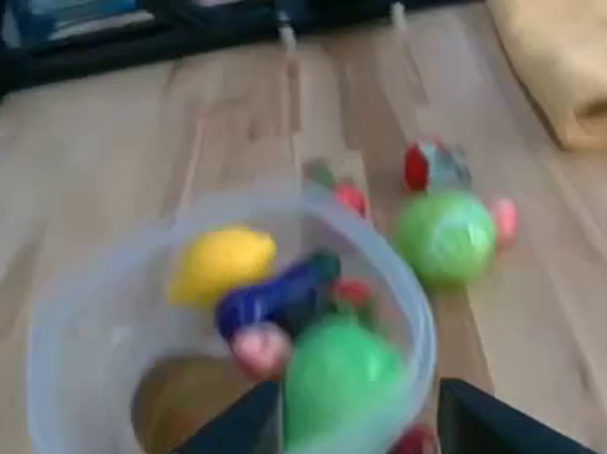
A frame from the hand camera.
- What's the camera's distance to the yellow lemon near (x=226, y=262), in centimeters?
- roughly 27.6 centimeters
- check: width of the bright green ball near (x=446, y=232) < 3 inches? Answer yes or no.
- yes
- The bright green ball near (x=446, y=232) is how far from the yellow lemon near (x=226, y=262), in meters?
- roughly 0.109 meters
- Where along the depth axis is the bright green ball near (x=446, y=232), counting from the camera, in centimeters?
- roughly 26.8 centimeters
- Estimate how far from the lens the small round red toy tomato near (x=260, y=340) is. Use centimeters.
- roughly 22.8 centimeters
